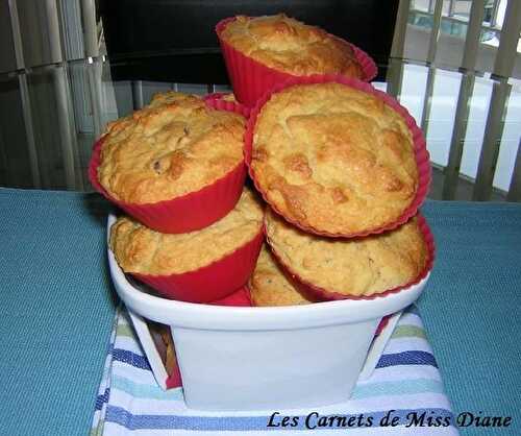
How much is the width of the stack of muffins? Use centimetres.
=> Looks like 13.4 centimetres.
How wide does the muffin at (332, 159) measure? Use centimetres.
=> It measures about 7.2 centimetres.
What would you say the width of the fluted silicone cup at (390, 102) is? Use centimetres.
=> Somewhere near 8.0 centimetres.
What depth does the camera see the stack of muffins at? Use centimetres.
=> Close to 34.5 centimetres.
